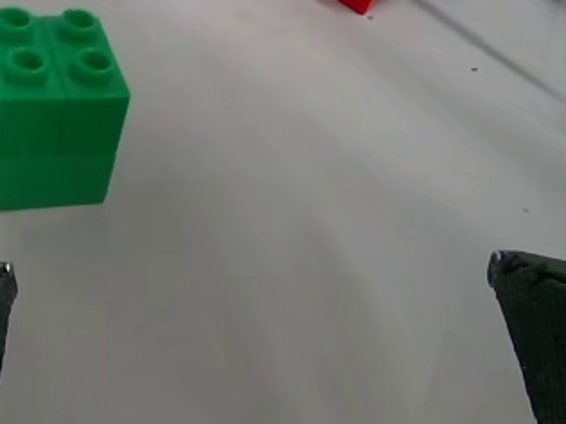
Q: Farther one, the surface at (268, 335) or the surface at (563, 362)?
A: The surface at (268, 335) sits farther back.
Q: Distance between the green cube located at (49, 108) and the surface at (424, 396) please
A: approx 11 centimeters
Q: How far into the scene is the surface at (279, 223), counting from the camera?
A: It's about 20 centimeters away.
